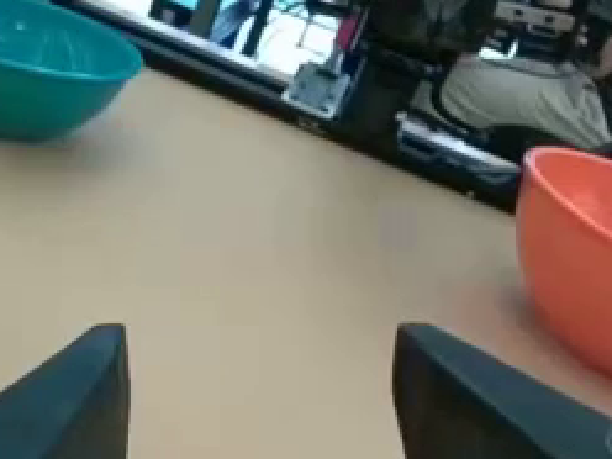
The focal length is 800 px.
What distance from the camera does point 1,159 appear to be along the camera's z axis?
0.476 metres

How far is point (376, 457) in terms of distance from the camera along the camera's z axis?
0.370 meters

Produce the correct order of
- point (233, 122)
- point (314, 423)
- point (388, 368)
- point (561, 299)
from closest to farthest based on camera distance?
point (314, 423)
point (388, 368)
point (561, 299)
point (233, 122)

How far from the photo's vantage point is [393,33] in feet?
2.339

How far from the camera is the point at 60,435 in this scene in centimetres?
7.1

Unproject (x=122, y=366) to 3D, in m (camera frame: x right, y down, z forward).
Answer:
(-0.023, 0.017, 0.096)

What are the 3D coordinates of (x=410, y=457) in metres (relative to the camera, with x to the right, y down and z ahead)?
(0.013, 0.029, 0.103)

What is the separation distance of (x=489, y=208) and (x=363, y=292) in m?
0.285

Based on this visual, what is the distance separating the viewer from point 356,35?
71.5cm

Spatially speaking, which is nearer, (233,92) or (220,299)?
(220,299)

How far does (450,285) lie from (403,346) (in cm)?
47.1

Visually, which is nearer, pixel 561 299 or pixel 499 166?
pixel 561 299

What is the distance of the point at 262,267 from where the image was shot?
48.5 cm

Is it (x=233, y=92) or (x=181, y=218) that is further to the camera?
(x=233, y=92)

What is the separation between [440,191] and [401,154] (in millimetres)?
49

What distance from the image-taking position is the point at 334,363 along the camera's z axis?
42.5 cm

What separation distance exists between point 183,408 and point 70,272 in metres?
0.104

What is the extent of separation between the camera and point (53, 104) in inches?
18.41

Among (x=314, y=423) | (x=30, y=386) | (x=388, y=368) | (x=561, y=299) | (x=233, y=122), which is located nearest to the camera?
(x=30, y=386)

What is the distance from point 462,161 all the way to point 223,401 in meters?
0.474

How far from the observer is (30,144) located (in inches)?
20.06

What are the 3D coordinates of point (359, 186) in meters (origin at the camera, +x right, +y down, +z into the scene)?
(0.041, -0.036, 0.680)

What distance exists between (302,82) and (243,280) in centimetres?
35.5
